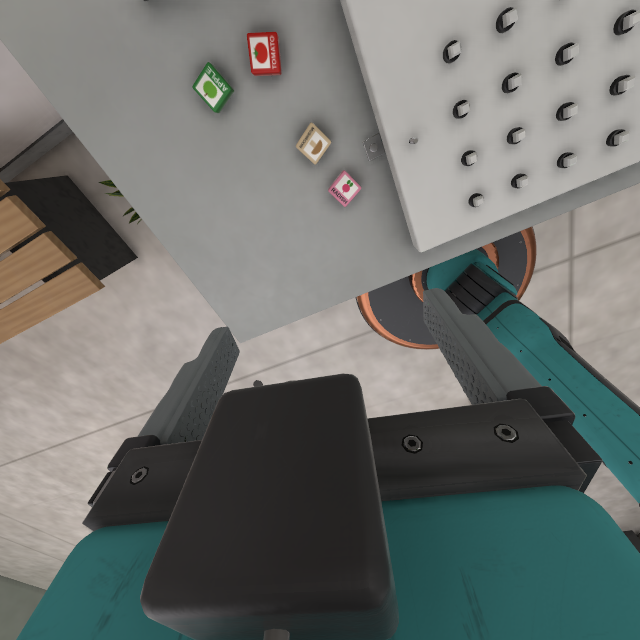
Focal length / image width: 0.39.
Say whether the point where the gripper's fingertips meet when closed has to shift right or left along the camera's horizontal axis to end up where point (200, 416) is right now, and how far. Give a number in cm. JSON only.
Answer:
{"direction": "left", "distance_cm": 5.4}

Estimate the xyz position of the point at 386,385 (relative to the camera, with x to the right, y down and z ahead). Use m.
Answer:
(0.436, 0.429, 1.798)

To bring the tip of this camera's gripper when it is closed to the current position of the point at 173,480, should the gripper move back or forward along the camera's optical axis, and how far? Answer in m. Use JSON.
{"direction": "back", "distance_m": 0.090}

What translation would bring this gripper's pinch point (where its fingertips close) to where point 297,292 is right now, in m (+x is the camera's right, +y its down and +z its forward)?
(-0.040, -0.048, 0.299)

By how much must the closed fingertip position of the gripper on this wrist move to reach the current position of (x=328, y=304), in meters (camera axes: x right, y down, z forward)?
(0.012, -0.028, 0.310)

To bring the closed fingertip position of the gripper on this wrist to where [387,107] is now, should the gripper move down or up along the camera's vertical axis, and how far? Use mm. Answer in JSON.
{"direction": "up", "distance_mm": 232}

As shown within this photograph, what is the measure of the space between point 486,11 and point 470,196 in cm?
16.3

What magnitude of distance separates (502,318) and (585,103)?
386 millimetres

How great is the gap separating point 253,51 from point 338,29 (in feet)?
0.304

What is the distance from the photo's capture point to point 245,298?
466 mm

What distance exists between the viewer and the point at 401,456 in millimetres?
62

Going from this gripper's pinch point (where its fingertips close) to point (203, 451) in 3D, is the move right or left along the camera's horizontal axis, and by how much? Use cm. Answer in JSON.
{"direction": "left", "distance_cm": 2.3}

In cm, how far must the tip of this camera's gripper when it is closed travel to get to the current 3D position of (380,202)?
28.8

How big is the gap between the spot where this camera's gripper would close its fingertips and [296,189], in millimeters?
282

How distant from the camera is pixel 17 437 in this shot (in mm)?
2179

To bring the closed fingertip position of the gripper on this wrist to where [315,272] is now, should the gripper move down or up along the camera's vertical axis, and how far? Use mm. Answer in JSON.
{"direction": "up", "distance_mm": 78}

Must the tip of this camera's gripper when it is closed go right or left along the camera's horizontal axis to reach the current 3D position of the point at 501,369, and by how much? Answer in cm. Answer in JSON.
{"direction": "right", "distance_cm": 5.8}

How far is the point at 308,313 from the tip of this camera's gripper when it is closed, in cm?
32.2

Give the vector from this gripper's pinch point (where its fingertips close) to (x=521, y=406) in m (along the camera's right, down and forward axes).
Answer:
(0.046, 0.019, -0.093)

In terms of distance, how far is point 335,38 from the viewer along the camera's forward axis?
0.963ft
